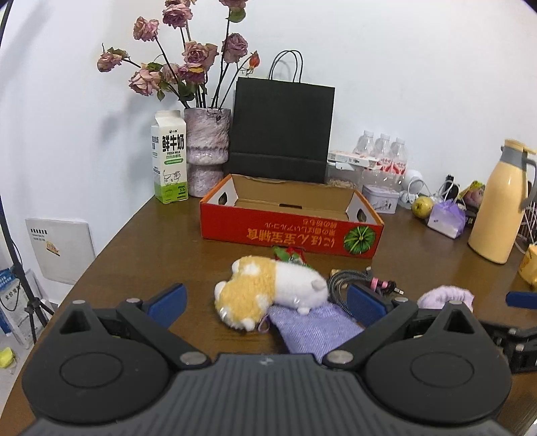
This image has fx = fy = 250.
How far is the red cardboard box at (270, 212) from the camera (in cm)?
44.3
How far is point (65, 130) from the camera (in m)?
0.64
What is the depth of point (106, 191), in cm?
74.8
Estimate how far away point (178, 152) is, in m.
0.58
